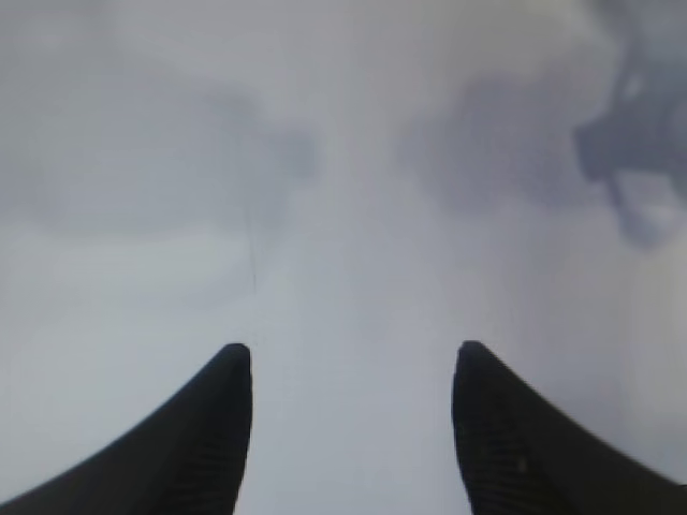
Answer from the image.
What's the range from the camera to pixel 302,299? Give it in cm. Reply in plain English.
In camera coordinates, pixel 302,299 has a depth of 25.2 cm.

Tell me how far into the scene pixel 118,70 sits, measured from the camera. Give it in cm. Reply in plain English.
Pixel 118,70 is at a depth of 23.3 cm.

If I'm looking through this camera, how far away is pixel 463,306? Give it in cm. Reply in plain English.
In camera coordinates, pixel 463,306 has a depth of 26.0 cm.

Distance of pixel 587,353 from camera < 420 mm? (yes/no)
yes

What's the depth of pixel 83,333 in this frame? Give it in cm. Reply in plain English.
Relative to the camera, pixel 83,333 sits at a depth of 24.4 cm.

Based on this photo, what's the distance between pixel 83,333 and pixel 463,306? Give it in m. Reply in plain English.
Going straight from pixel 83,333 to pixel 463,306 covers 0.179 m.

